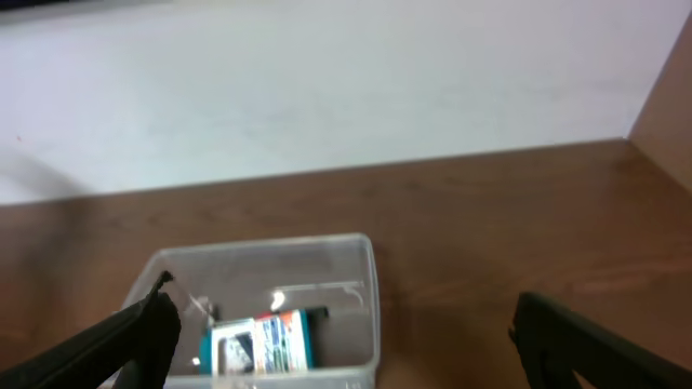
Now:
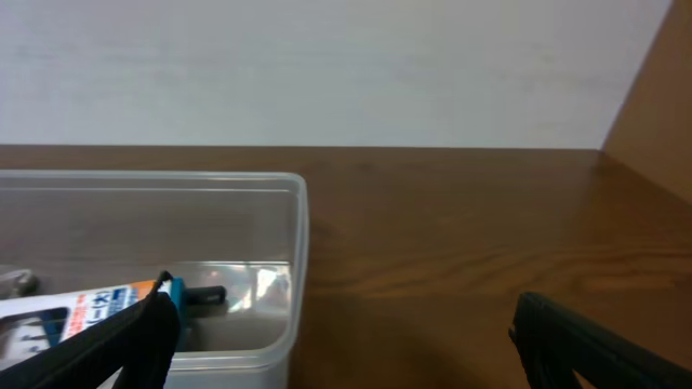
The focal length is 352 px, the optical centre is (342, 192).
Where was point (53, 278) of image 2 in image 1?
[222, 302]
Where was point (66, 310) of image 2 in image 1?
[250, 333]
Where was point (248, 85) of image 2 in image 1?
[311, 130]
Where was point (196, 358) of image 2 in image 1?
[334, 371]
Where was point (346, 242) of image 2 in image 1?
[401, 261]
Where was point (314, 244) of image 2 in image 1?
[378, 265]
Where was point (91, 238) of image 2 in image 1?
[239, 277]
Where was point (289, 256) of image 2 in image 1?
[363, 282]
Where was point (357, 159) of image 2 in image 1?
[404, 176]
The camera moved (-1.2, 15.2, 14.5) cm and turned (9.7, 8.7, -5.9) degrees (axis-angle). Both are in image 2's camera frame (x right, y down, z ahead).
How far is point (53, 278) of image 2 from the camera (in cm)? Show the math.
Same point in image 1: (222, 302)
Lens distortion: small
Without the rotation = (222, 302) rotated by (-9.7, -8.7, 5.9) degrees = (131, 365)
Parallax in y = 365 - 278 = 87 px
Pixels from centre = 365 - 192 = 173 px
Depth = (focal length * move down - pixels from centre * move ahead) / parallax = (352 * 15.2 - 173 * 14.5) / 87 = (5350.4 - 2508.5) / 87 = 2841.9 / 87 = 32.7 cm
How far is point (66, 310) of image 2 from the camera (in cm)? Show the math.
Same point in image 1: (250, 333)
Lens distortion: small
Without the rotation = (250, 333) rotated by (-9.7, -8.7, 5.9) degrees = (159, 404)
Parallax in y = 404 - 310 = 94 px
Pixels from centre = 404 - 192 = 212 px
Depth = (focal length * move down - pixels from centre * move ahead) / parallax = (352 * 15.2 - 212 * 14.5) / 94 = (5350.4 - 3074) / 94 = 2276.4 / 94 = 24.2 cm
